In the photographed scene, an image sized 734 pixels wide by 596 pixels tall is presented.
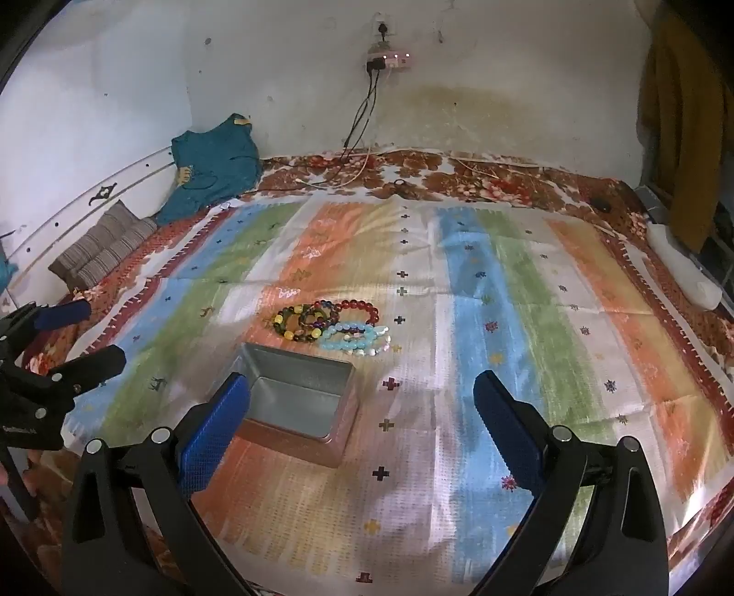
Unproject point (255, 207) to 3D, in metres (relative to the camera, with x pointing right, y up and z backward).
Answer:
(-0.348, 0.290, -0.799)

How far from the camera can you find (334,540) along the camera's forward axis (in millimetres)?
184

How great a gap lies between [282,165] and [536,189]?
964 millimetres

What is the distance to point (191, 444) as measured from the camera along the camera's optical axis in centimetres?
6.4

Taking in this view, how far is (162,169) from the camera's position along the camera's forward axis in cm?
90.1

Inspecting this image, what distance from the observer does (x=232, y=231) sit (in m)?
0.68

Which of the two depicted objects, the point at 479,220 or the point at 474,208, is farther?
the point at 474,208

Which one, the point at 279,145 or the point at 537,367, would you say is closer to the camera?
the point at 537,367

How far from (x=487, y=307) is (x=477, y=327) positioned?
0.05 meters

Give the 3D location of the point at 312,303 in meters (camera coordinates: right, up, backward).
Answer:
(-0.088, -0.005, -0.452)

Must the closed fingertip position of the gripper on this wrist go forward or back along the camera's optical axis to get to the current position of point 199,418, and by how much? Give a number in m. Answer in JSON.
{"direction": "back", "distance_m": 0.054}

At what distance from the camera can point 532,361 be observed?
1.124ft

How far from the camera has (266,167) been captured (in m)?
1.02

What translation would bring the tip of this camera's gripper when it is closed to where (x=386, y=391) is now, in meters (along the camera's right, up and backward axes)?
(0.022, -0.072, -0.194)

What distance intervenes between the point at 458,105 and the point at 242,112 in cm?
92.6

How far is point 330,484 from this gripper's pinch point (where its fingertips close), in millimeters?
183

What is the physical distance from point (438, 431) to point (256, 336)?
0.937 ft

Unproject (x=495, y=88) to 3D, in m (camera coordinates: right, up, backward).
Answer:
(0.477, 0.787, -0.743)

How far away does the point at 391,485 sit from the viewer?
22.8cm

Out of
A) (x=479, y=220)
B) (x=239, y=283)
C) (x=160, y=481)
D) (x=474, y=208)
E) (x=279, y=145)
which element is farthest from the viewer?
(x=279, y=145)

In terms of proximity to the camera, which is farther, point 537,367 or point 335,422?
point 537,367

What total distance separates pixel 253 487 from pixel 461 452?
219 mm

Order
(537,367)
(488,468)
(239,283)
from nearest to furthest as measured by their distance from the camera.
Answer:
(488,468) → (537,367) → (239,283)

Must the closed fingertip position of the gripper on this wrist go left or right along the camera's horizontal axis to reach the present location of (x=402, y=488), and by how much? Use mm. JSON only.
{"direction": "right", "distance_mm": 32}

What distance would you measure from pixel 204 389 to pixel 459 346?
35.2 centimetres

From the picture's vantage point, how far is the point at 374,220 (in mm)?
668

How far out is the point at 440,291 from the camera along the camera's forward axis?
1.496 ft
